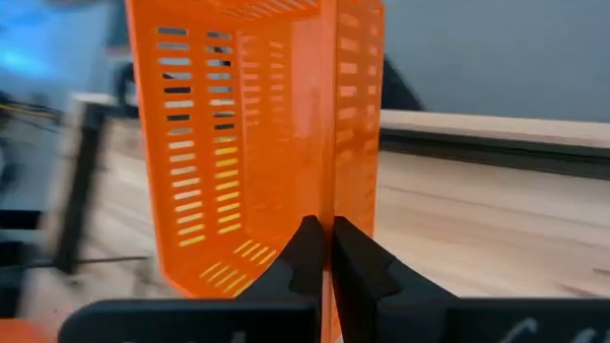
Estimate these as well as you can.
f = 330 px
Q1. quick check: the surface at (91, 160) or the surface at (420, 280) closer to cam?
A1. surface at (420, 280)

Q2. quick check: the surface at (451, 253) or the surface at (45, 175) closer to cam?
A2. surface at (451, 253)

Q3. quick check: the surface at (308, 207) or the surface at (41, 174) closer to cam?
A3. surface at (308, 207)

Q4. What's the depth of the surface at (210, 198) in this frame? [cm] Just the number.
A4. 19.9

